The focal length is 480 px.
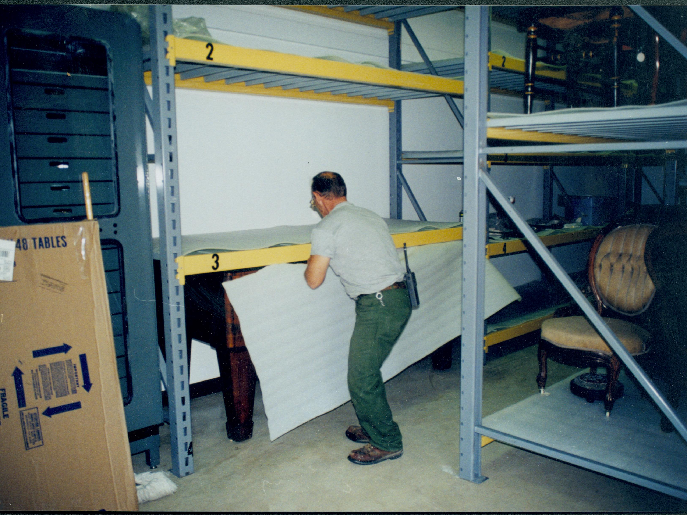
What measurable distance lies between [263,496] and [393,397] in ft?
5.05

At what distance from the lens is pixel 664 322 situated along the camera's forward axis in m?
2.84

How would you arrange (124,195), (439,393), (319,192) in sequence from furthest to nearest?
(439,393), (319,192), (124,195)

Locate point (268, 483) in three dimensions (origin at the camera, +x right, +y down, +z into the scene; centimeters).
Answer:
(-41, 123, 264)

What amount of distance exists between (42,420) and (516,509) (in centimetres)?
220

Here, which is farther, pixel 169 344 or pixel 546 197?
pixel 546 197

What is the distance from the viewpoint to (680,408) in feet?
10.7

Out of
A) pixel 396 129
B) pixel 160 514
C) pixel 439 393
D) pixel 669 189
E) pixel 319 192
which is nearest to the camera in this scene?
pixel 160 514

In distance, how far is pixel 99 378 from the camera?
207 cm

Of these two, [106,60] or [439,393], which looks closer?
[106,60]

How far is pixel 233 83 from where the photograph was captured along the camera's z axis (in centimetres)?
364

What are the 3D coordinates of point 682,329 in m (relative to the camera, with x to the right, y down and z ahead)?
(1.88, 0.40, 2.69)

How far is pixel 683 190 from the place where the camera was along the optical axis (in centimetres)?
606

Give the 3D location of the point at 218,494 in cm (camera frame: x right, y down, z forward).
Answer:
(-66, 124, 253)

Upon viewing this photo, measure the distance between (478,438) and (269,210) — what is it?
2.40 metres

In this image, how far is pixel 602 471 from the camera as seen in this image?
2.19 m

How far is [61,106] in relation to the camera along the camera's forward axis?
2267mm

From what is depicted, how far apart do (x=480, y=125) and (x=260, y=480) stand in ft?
7.29

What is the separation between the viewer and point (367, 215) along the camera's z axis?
9.58 ft

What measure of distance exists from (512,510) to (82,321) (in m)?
2.19

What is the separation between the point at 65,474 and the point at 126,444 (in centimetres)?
24

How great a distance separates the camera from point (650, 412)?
2881 millimetres

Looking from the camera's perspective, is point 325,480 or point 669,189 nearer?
point 325,480
